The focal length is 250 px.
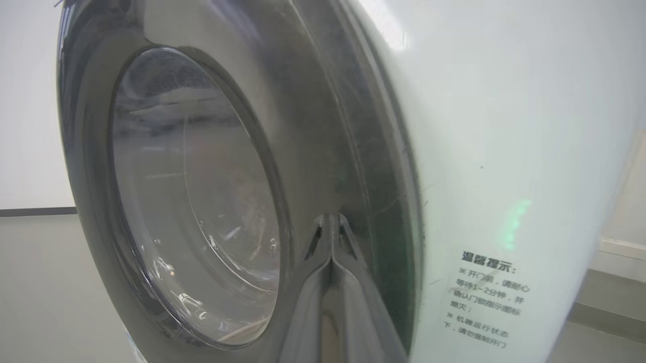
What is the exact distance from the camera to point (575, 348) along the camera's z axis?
586 millimetres

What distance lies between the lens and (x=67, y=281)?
2.520 feet

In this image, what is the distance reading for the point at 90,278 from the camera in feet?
2.580

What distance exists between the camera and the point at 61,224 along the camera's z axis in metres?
1.112

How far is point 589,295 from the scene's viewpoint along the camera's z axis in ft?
2.182

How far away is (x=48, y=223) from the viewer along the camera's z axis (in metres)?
1.103

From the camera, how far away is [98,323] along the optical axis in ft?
2.050

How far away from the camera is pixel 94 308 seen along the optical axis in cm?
67.5

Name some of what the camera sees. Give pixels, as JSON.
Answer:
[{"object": "washing machine door", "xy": [313, 101]}]
